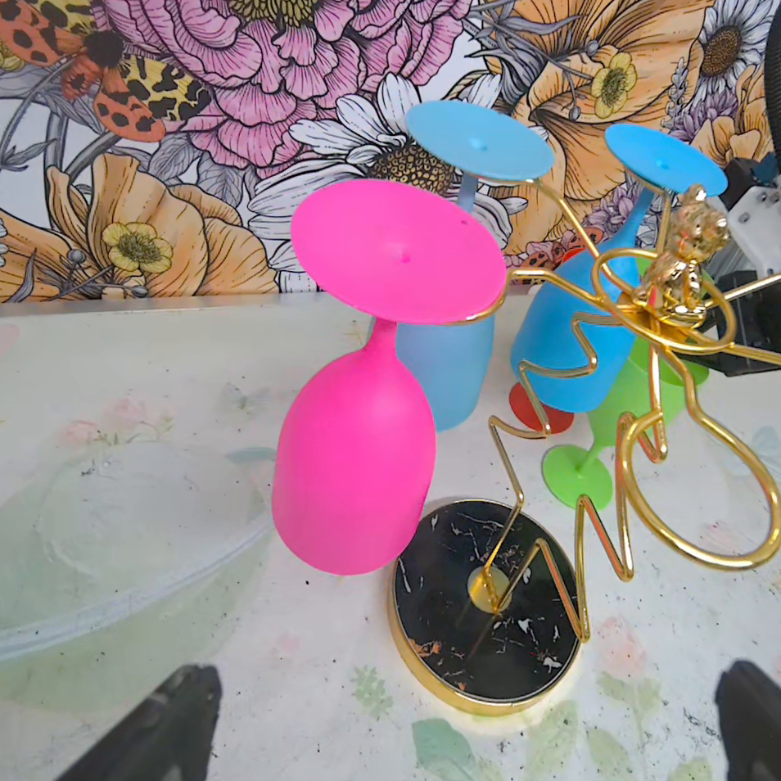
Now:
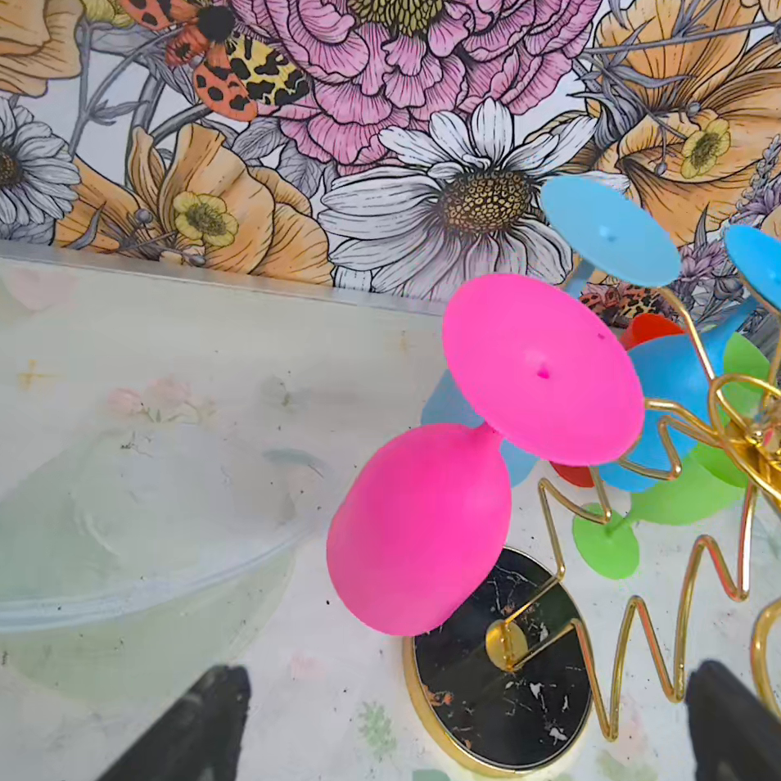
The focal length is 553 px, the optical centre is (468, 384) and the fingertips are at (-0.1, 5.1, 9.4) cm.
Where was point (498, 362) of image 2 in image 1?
[360, 257]
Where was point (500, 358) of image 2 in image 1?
[361, 253]
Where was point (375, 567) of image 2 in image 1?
[311, 510]
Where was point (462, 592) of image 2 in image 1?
[405, 519]
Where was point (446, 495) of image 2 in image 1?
[356, 413]
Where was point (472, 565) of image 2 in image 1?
[403, 483]
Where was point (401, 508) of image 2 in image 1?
[320, 442]
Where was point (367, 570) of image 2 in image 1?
[305, 515]
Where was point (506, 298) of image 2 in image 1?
[356, 200]
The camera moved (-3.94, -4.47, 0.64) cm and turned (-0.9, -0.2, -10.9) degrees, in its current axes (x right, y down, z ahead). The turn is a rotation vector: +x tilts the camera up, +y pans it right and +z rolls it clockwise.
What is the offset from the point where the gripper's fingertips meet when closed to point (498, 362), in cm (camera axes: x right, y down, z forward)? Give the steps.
Match in image 1: (360, 257)
Lens distortion: small
Corrected for the turn = (360, 257) rotated by (0.9, 0.2, 10.9) degrees = (388, 230)
Shift in y = 230 - 362 = -132 px
Pixels from centre = 230 - 384 = -154 px
Depth = (focal length × move down - pixels from centre × move ahead) / shift = (553 × (-4.47) - (-154) × 0.64) / (-132) = (-2471.91 - (-98.56)) / (-132) = -2373.35 / (-132) = 18.0 cm
Right of the camera = (x - centre x) × depth / focal length = (498 - 468) × 18.0 / 553 = 1.0 cm
Down from the camera = (y - centre y) × depth / focal length = (362 - 384) × 18.0 / 553 = -0.7 cm
From the fingertips = (right, down, depth) - fingertips = (1.0, -0.7, 18.0) - (-0.1, 5.1, 9.4) = (1.1, -5.8, 8.6) cm
Between the fingers? no
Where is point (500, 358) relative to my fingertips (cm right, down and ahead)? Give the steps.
Match in image 1: (361, 253)
Lens distortion: small
Corrected for the turn = (361, 253) rotated by (0.9, 0.2, 10.9) degrees = (390, 226)
Shift in y = 226 - 358 = -132 px
Pixels from centre = 226 - 384 = -158 px
Depth = (focal length × move down - pixels from centre × move ahead) / shift = (553 × (-4.47) - (-158) × 0.64) / (-132) = (-2471.91 - (-101.12)) / (-132) = -2370.79 / (-132) = 18.0 cm
Right of the camera = (x - centre x) × depth / focal length = (500 - 468) × 18.0 / 553 = 1.0 cm
Down from the camera = (y - centre y) × depth / focal length = (358 - 384) × 18.0 / 553 = -0.8 cm
From the fingertips = (right, down, depth) - fingertips = (1.0, -0.8, 18.0) - (-0.1, 5.1, 9.4) = (1.1, -5.9, 8.6) cm
Between the fingers? no
